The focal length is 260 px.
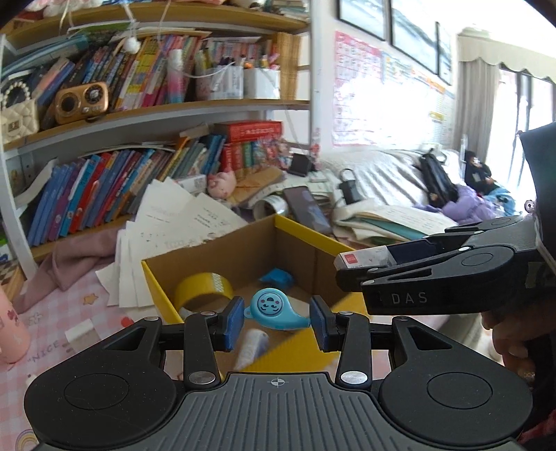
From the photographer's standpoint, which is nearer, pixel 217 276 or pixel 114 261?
pixel 217 276

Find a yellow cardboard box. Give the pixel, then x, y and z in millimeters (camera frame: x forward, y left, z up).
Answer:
(302, 229), at (401, -36, 16)

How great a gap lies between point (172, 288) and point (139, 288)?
11.9 cm

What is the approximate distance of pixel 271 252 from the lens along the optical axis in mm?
465

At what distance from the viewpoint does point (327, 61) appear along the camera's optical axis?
109.2 cm

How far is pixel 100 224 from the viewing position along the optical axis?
0.593 meters

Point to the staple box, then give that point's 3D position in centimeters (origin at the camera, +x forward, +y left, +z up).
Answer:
[365,258], at (21.6, -7.4, -1.7)

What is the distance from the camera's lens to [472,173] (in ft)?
7.474

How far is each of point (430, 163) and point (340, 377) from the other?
6.349 feet

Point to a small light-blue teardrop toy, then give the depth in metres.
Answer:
(276, 309), 0.147 metres

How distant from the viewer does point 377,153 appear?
1375 millimetres

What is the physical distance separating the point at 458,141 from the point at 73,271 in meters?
3.906

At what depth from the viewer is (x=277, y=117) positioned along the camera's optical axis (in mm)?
1028

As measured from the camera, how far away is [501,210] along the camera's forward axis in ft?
5.050

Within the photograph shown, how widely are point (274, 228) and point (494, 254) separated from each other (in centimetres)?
37.4

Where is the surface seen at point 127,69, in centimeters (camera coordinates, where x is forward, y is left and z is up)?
(47.9, 39.5, 44.3)

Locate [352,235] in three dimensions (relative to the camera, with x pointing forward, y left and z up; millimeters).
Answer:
(598, -173, 10)

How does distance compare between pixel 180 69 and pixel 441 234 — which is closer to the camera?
pixel 441 234

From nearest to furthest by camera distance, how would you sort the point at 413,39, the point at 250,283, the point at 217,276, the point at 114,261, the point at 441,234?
1. the point at 441,234
2. the point at 217,276
3. the point at 250,283
4. the point at 114,261
5. the point at 413,39

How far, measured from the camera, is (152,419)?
42 millimetres
